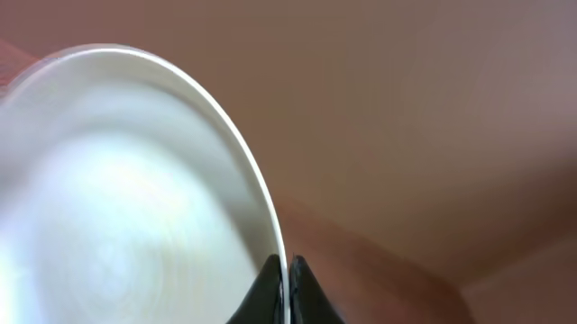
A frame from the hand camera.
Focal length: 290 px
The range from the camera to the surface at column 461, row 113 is 532 mm.
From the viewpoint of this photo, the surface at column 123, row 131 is 126 mm away.
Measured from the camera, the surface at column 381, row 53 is 475 mm away.
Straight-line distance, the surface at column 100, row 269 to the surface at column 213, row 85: 422 mm.
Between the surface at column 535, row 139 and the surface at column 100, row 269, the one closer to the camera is the surface at column 100, row 269.
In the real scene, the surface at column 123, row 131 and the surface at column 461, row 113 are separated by 569 mm, point to point.
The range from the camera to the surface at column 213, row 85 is 508 mm.
